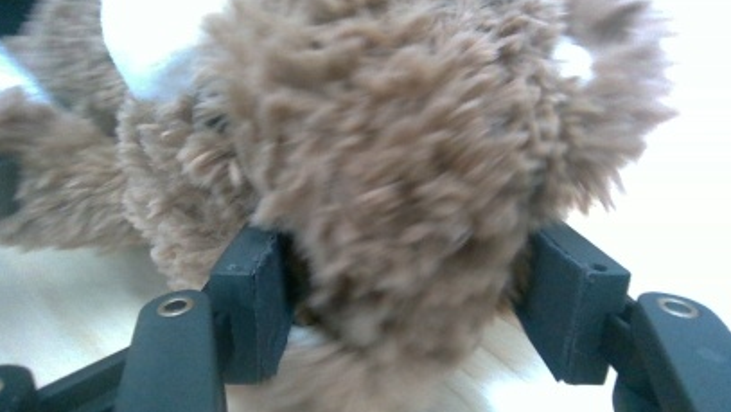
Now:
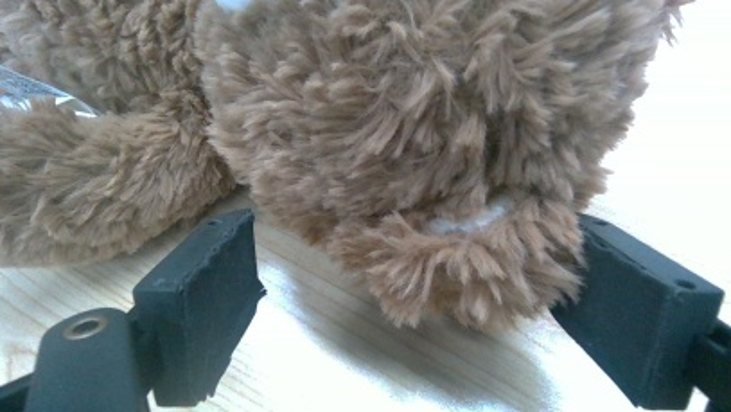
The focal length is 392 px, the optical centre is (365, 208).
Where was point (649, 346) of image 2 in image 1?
on the gripper
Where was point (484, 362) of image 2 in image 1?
out of view
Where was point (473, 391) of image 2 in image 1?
out of view
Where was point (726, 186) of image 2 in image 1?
[714, 291]
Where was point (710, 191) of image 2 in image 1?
[695, 295]
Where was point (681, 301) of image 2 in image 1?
on the gripper
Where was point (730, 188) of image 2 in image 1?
[718, 293]
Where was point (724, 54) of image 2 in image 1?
out of view
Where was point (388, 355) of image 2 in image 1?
out of view
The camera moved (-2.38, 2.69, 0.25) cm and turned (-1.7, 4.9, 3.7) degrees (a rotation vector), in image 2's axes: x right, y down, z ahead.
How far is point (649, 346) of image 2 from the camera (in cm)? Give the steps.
Match in image 1: it moves with the camera, so can't triangulate
Estimated depth ≈ 6.4 cm
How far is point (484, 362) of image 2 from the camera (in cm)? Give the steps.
Match in image 1: out of view, so can't triangulate
Estimated depth ≈ 11.9 cm
